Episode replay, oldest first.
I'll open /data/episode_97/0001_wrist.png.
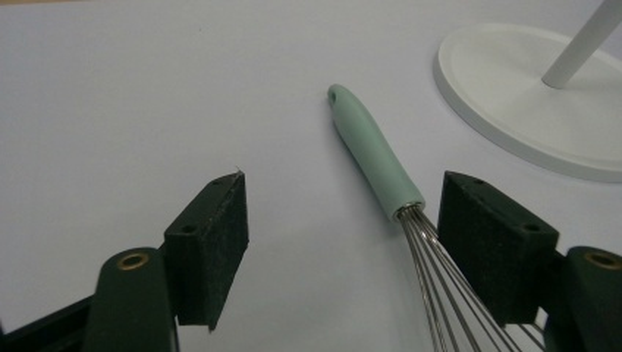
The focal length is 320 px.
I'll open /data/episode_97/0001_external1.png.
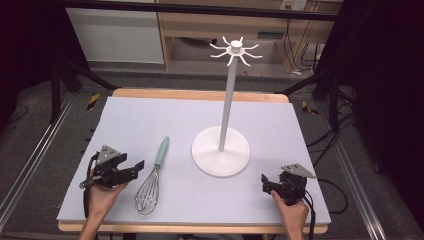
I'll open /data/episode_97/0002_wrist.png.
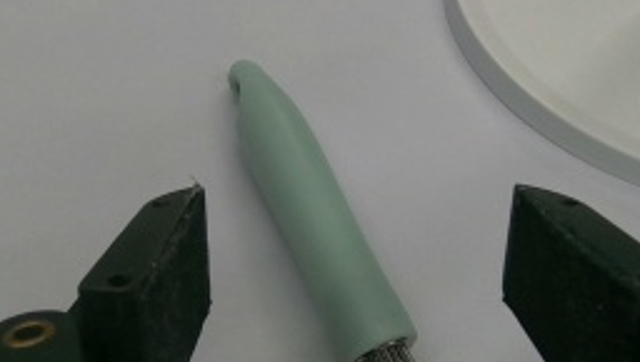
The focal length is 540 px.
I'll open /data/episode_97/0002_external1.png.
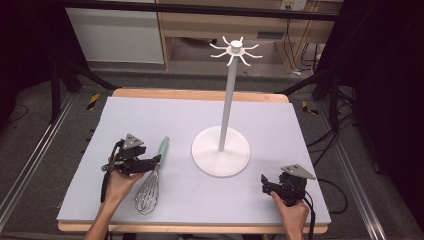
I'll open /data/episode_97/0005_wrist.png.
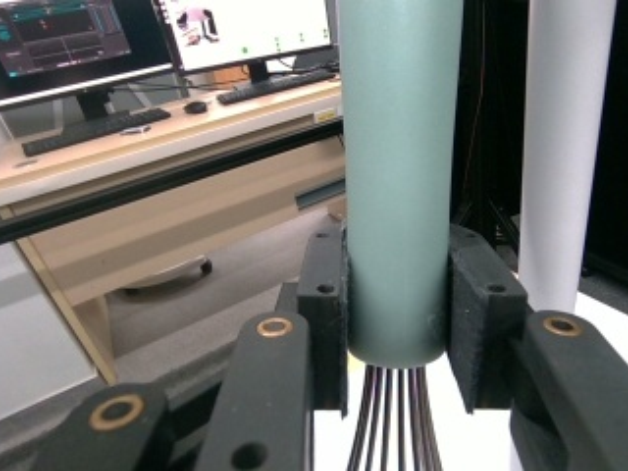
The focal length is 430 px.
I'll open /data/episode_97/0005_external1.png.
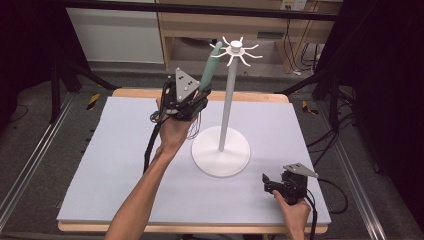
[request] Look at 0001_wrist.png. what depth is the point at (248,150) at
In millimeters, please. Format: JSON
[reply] {"value_mm": 215}
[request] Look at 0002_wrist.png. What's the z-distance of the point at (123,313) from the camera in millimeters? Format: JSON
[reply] {"value_mm": 68}
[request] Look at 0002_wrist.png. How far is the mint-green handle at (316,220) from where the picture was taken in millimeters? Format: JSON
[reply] {"value_mm": 162}
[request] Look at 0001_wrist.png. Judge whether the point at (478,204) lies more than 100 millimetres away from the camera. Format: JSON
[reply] {"value": false}
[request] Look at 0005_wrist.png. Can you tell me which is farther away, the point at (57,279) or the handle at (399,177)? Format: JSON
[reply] {"value": "point at (57,279)"}
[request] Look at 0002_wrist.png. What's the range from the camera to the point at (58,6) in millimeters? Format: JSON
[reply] {"value_mm": 237}
